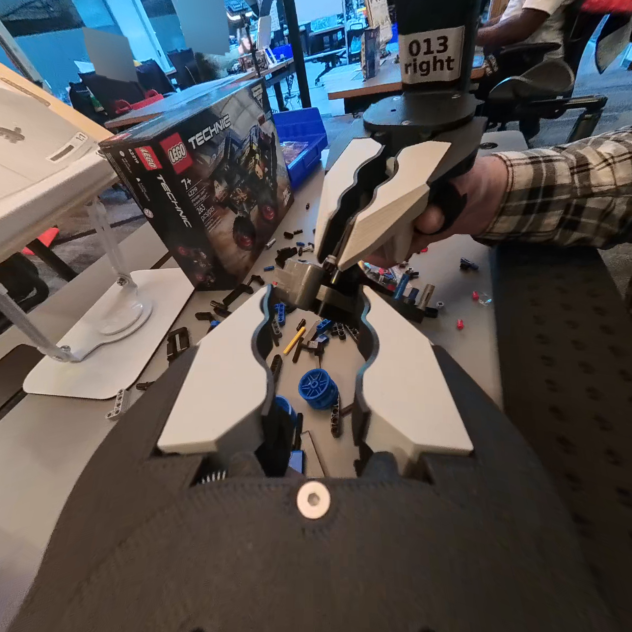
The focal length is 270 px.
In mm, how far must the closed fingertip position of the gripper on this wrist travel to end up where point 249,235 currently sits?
281

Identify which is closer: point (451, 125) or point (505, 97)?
point (451, 125)

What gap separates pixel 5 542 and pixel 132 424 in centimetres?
29.8

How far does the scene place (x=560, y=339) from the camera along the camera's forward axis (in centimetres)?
21.9

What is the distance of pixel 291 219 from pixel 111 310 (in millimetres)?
321

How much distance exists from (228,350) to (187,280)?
0.37 metres

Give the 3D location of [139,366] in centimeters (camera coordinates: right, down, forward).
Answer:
(-20.7, 5.9, 31.0)

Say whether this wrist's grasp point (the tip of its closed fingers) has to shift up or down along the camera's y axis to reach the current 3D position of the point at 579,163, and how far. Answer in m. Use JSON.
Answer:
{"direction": "up", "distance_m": 0.121}

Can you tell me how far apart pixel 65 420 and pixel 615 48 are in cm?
246.4

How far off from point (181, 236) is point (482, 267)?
36.4 cm

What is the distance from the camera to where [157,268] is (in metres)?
0.46

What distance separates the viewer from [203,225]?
12.11 inches

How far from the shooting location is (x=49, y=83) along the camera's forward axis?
4643mm

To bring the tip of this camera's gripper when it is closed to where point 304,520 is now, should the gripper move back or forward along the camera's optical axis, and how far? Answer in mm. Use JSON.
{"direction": "back", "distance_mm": 105}

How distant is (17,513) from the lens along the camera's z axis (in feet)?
0.75

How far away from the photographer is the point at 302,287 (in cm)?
13.5

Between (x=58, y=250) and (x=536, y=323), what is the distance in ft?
11.29

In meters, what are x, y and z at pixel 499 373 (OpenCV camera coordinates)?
(0.160, 0.050, 0.231)

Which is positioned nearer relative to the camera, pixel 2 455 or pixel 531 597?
pixel 531 597

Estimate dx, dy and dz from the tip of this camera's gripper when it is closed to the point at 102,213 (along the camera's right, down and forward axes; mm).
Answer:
(-267, -113, 180)

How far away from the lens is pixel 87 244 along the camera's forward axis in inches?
94.77

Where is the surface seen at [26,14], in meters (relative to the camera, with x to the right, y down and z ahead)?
(-4.608, -4.802, 4.221)

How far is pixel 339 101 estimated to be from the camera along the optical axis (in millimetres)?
3667

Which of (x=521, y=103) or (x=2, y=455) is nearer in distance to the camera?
(x=2, y=455)

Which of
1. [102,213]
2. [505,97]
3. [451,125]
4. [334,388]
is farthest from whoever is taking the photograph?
[505,97]

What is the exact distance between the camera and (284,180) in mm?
479

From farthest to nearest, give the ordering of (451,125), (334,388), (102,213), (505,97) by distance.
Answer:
(505,97), (102,213), (334,388), (451,125)
